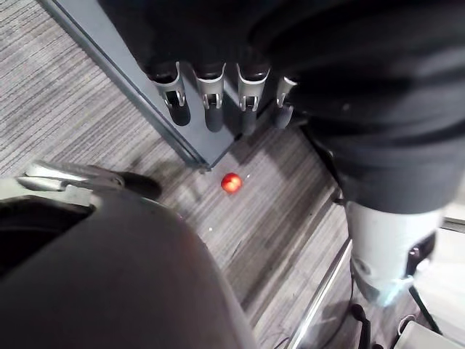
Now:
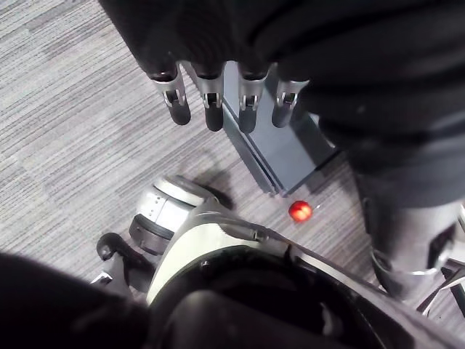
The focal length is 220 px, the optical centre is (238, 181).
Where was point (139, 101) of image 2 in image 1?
[21, 83]
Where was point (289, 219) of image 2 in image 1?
[223, 193]
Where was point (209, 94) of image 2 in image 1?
on the gripper
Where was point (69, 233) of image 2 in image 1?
out of view
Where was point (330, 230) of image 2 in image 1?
[262, 196]
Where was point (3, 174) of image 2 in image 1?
out of view
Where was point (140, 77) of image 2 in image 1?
[18, 54]
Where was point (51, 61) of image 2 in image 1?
out of view
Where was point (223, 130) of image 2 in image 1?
[135, 109]
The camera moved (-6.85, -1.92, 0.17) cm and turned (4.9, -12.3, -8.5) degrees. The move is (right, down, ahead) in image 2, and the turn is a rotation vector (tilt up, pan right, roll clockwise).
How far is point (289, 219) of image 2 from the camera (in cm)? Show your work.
In image 1: (223, 193)
Lens distortion: small
With the camera's turn undone = (223, 193) rotated by (-4.9, 12.3, 8.5) degrees = (267, 213)
Parallax in x = 267 - 289 = -22 px
Pixels from centre = 267 - 238 = 29 px
Depth = (focal length × move right - pixels from centre × move ahead) / parallax = (220 × (-6.85) - 29 × 0.17) / (-22) = (-1507 - 4.93) / (-22) = -1511.93 / (-22) = 68.7 cm
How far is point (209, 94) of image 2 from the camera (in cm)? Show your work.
In image 1: it moves with the camera, so can't triangulate
Depth ≈ 13.6 cm
